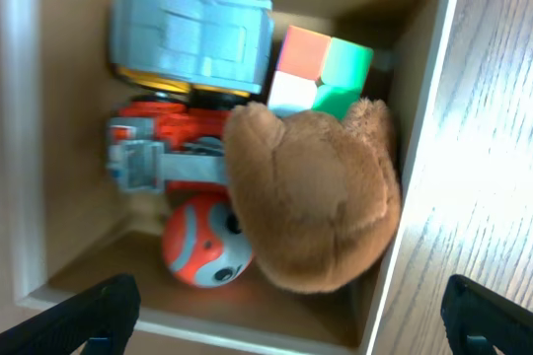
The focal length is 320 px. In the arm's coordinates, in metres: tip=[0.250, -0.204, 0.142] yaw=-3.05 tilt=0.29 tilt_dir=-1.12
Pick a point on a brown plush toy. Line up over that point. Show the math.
Brown plush toy: at (315, 186)
Going straight down, the gripper lands at: (293, 237)
Gap right in the picture ~ 0.008 m
Gap up in the picture ~ 0.022 m
Picture right, in the arm's axes = (cos(yaw), sin(yaw)) = (cos(-3.05), sin(-3.05)) = (-0.996, -0.091)
Picture up, in the arm's axes = (-sin(yaw), cos(yaw)) = (0.091, -0.996)
Move = gap right * picture right + gap up * picture up = 0.008 * (-0.996, -0.091) + 0.022 * (0.091, -0.996) = (-0.006, -0.023) m
Goal = tip + move = (0.250, -0.204) + (-0.006, -0.023) = (0.244, -0.227) m
Distance to move = sqrt((-0.006)**2 + (-0.023)**2) = 0.024 m
Lined up to begin with (within 0.02 m)? 0.024 >= 0.02, so no
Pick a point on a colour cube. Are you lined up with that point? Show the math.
Colour cube: at (324, 63)
Going straight down, the gripper lands at: (293, 237)
Gap right in the picture ~ 0.010 m
Gap up in the picture ~ 0.080 m
Picture right, in the arm's axes = (cos(yaw), sin(yaw)) = (cos(-3.05), sin(-3.05)) = (-0.996, -0.091)
Picture up, in the arm's axes = (-sin(yaw), cos(yaw)) = (0.091, -0.996)
Move = gap right * picture right + gap up * picture up = 0.010 * (-0.996, -0.091) + 0.080 * (0.091, -0.996) = (-0.003, -0.081) m
Goal = tip + move = (0.250, -0.204) + (-0.003, -0.081) = (0.247, -0.285) m
Distance to move = sqrt((-0.003)**2 + (-0.081)**2) = 0.081 m
Lined up (within 0.02 m)? 0.081 >= 0.02, so no
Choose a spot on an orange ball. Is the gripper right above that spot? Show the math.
Orange ball: at (207, 250)
Going straight down, the gripper lands at: (293, 237)
Gap right in the picture ~ -0.051 m
Gap up in the picture ~ -0.023 m
Picture right, in the arm's axes = (cos(yaw), sin(yaw)) = (cos(-3.05), sin(-3.05)) = (-0.996, -0.091)
Picture up, in the arm's axes = (-sin(yaw), cos(yaw)) = (0.091, -0.996)
Move = gap right * picture right + gap up * picture up = -0.051 * (-0.996, -0.091) + (-0.023) * (0.091, -0.996) = (0.049, 0.028) m
Goal = tip + move = (0.250, -0.204) + (0.049, 0.028) = (0.299, -0.176) m
Distance to move = sqrt(0.049**2 + 0.028**2) = 0.056 m
Lined up (within 0.02 m)? 0.056 >= 0.02, so no
